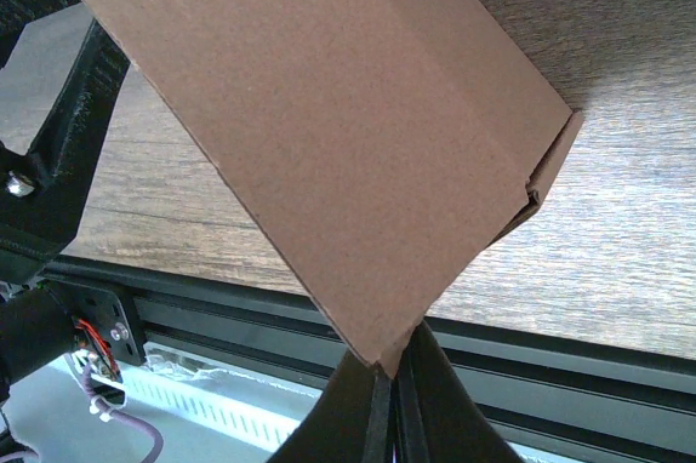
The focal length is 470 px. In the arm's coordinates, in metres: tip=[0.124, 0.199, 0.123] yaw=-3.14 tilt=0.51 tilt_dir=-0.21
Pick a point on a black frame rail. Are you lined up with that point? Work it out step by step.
Black frame rail: at (599, 405)
Going straight down, the gripper lands at: (530, 179)
Error right in the image ≈ 0.039 m
Error up in the image ≈ -0.097 m
Image right, in the arm's axes = (cos(yaw), sin(yaw)) = (cos(-3.14), sin(-3.14)) = (-1.000, -0.002)
Image up, in the arm's axes = (-sin(yaw), cos(yaw)) = (0.002, -1.000)
Move = error right × image right + error up × image up = 0.039 × (-1.000, -0.002) + (-0.097) × (0.002, -1.000) = (-0.039, 0.097) m
New position = tip + move = (0.124, 0.199) + (-0.039, 0.097) = (0.085, 0.296) m
Distance to move = √((-0.039)² + 0.097²) = 0.105 m
Lined up (within 0.02 m)? 0.105 ≥ 0.02, so no
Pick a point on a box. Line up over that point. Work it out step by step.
Box: at (372, 118)
Going straight down, the gripper lands at: (530, 179)
Error right in the image ≈ -0.007 m
Error up in the image ≈ 0.045 m
Image right, in the arm's axes = (cos(yaw), sin(yaw)) = (cos(-3.14), sin(-3.14)) = (-1.000, -0.002)
Image up, in the arm's axes = (-sin(yaw), cos(yaw)) = (0.002, -1.000)
Move = error right × image right + error up × image up = -0.007 × (-1.000, -0.002) + 0.045 × (0.002, -1.000) = (0.007, -0.045) m
New position = tip + move = (0.124, 0.199) + (0.007, -0.045) = (0.131, 0.154) m
Distance to move = √(0.007² + (-0.045)²) = 0.046 m
Lined up before the move (within 0.02 m)? 0.046 ≥ 0.02, so no
